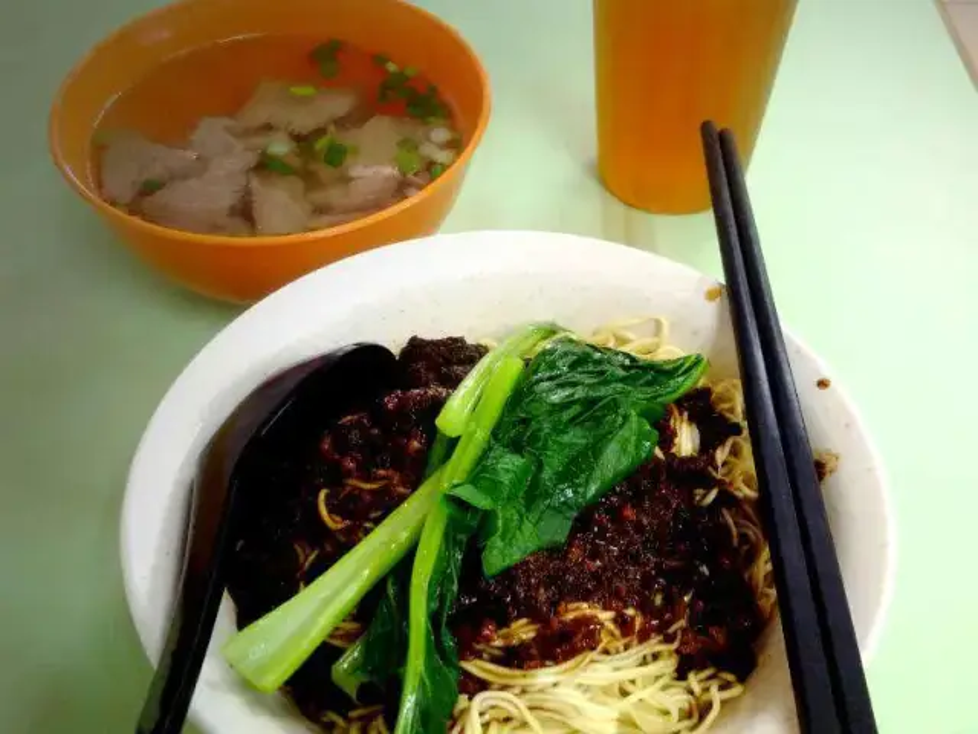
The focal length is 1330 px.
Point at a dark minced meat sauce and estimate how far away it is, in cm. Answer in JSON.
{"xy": [590, 563], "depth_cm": 31.7}
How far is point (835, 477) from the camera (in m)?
0.32
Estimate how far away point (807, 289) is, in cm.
42.7
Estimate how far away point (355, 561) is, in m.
0.31
